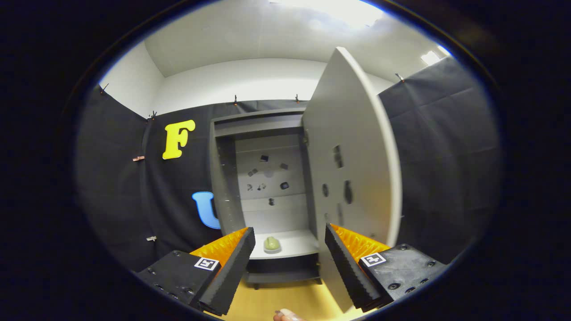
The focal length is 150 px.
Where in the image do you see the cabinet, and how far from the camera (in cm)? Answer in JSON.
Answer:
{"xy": [267, 187], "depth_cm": 76.1}

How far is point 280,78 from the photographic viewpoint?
1.15 metres

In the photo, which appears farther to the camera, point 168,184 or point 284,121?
point 168,184

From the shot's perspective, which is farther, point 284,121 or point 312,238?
point 312,238

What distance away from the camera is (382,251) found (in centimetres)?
6.5

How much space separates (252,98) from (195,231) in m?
1.25

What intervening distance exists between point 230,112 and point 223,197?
2.605 ft

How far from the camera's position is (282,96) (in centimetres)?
111.7

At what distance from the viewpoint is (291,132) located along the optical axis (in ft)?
2.00

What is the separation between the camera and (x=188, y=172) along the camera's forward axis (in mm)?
833

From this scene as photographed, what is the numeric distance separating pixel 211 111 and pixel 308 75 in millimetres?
1042

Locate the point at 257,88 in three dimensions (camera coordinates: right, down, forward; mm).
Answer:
(-277, -787, 1088)

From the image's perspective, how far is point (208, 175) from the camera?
86.7cm

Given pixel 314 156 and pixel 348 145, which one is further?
pixel 314 156

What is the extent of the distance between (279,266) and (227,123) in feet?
2.69

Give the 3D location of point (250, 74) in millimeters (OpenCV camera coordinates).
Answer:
(-370, -1020, 1108)

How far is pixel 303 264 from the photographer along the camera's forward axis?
60.1 cm

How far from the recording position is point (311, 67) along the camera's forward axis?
126.6 centimetres
